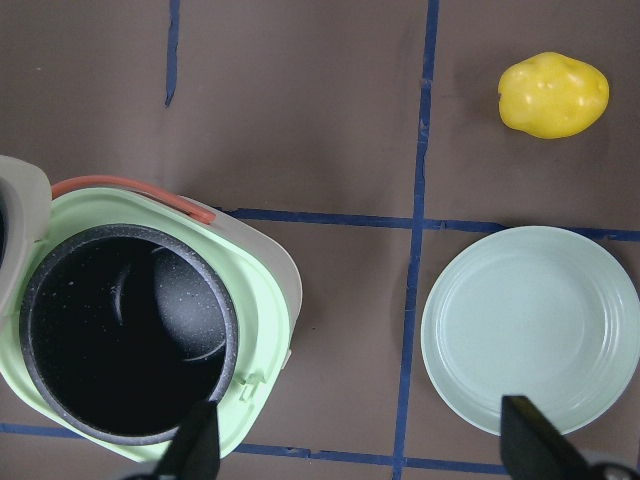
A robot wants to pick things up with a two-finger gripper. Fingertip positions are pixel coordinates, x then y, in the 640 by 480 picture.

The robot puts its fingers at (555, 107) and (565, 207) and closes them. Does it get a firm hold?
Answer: No

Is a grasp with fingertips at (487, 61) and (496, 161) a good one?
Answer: No

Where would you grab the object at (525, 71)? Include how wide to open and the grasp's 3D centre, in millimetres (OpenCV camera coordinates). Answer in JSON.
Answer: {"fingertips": [[527, 146], [564, 51]], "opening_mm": 88, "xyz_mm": [195, -122, 409]}

